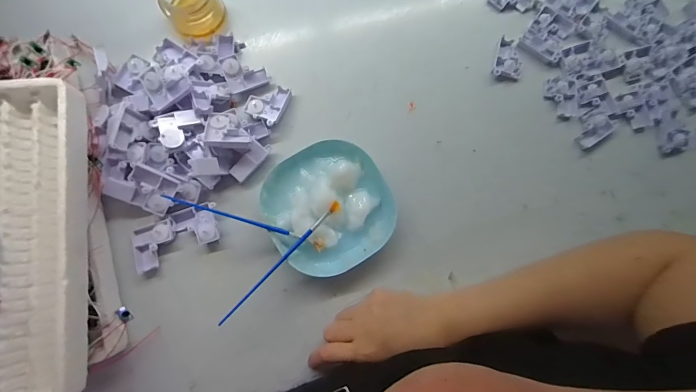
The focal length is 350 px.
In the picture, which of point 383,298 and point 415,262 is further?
point 415,262

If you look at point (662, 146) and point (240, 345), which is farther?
point (662, 146)

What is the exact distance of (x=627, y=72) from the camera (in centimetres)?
42.7

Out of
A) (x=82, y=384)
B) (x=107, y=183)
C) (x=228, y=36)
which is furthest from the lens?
(x=228, y=36)

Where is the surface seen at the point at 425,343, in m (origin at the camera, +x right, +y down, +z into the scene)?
(0.074, 0.140, 0.333)

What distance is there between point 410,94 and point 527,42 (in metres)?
0.158

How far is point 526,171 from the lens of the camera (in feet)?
1.337

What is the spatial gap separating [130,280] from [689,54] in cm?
69.4

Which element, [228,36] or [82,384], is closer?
[82,384]

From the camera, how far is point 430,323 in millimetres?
340

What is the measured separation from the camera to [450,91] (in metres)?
0.420

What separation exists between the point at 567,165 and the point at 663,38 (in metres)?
0.210

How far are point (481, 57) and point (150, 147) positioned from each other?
0.397 metres

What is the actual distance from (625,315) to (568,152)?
0.644 ft

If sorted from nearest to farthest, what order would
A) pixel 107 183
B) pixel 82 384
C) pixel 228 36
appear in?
pixel 82 384, pixel 107 183, pixel 228 36

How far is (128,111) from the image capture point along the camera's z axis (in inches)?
14.34

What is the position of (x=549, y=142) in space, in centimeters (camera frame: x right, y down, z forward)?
(23.8, -6.3, 41.3)

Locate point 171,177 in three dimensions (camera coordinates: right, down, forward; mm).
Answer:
(-183, -19, 361)

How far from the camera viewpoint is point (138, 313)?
1.193 ft

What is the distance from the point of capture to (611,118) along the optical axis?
1.373 feet

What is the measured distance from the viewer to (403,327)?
336 millimetres

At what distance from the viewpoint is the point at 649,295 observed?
28.0 cm

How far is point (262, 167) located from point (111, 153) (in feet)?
0.509
